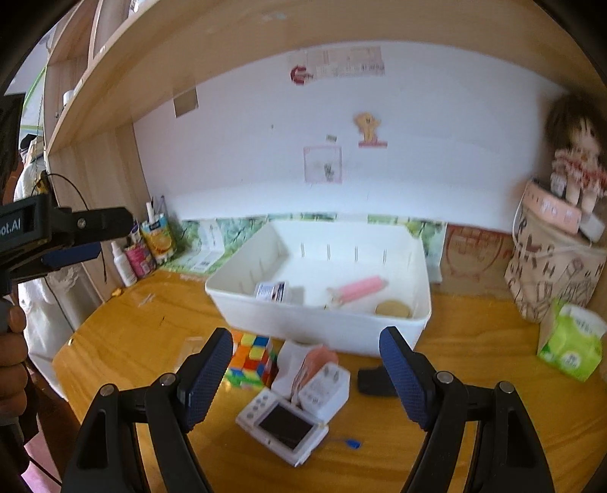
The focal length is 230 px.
- estimated depth of the point at 386,215 (cm): 42
- estimated depth of the desk located at 125,326 (cm): 39
- the white bin located at 322,330 depth value (cm): 28
- the point at 223,228 camera depth (cm): 56
- est. distance the white bin located at 322,330 to the desk located at 125,326 (cm): 44
- closer to viewer the point at 328,68 vs the point at 137,311: point at 328,68
